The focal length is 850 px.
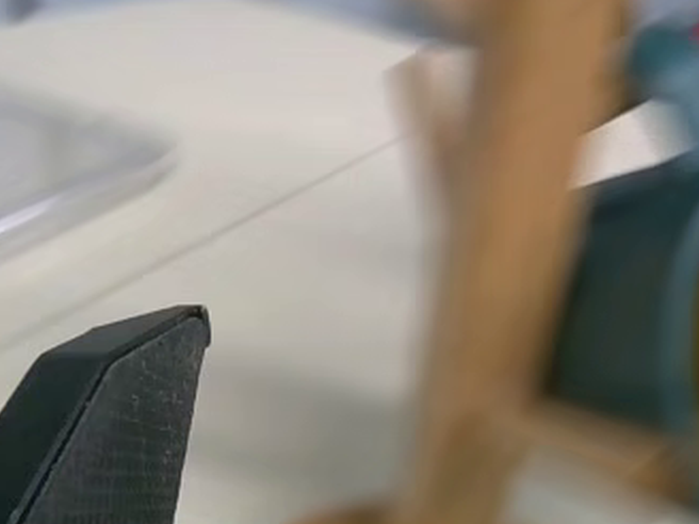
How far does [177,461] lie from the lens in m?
0.092

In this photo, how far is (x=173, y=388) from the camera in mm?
91

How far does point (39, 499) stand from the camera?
6.3 centimetres

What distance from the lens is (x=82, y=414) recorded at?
0.070 m

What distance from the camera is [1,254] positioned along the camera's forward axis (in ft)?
1.316

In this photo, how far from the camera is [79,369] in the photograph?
0.246 feet
